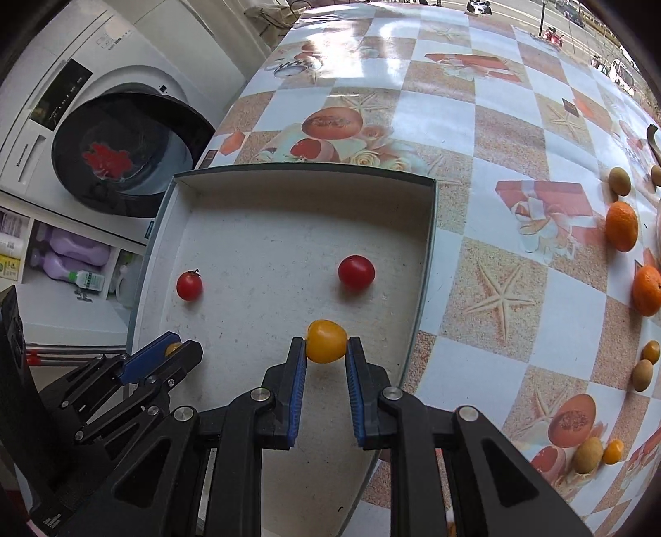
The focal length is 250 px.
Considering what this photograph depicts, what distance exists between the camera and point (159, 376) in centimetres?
12.3

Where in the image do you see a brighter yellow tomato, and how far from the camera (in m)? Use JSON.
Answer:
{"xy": [325, 341], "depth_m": 0.113}

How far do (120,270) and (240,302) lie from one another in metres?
0.859

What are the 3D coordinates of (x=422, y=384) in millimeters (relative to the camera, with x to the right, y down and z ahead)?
(57, 60, 132)

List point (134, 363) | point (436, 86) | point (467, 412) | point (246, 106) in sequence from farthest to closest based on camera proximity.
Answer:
1. point (246, 106)
2. point (436, 86)
3. point (134, 363)
4. point (467, 412)

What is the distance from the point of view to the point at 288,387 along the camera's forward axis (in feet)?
0.265

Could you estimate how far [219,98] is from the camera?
868mm

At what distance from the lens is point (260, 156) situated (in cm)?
19.7

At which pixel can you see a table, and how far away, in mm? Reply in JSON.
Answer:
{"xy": [496, 124], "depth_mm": 138}

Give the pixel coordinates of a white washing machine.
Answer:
(83, 124)

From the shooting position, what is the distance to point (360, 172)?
130 millimetres

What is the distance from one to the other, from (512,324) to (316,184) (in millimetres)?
150

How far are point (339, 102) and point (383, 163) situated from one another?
0.084 meters

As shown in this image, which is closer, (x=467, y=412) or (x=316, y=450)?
(x=467, y=412)

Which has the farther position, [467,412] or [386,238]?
[386,238]

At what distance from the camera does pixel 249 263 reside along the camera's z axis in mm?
175

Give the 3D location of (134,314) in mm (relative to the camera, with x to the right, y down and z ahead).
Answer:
(-160, 27, 169)

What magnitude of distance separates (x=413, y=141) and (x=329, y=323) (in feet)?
0.468

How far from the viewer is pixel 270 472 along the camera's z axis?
5.64 inches

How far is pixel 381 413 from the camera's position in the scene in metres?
0.071
